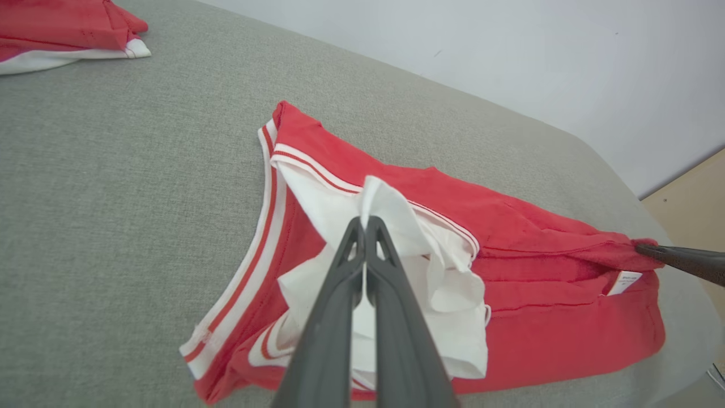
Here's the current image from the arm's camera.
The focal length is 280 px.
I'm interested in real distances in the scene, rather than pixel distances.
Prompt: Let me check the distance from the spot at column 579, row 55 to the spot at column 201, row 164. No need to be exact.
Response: 0.82 m

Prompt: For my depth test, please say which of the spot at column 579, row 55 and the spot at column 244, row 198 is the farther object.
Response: The spot at column 579, row 55

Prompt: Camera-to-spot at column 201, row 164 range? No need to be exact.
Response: 0.18 m

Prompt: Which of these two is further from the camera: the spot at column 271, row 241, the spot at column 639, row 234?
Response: The spot at column 639, row 234

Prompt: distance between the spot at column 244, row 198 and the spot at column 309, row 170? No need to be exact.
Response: 0.05 m

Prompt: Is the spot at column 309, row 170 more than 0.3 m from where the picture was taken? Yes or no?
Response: No

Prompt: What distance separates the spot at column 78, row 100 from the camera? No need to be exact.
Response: 0.17 m

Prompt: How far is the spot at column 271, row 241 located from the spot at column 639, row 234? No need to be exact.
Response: 0.52 m

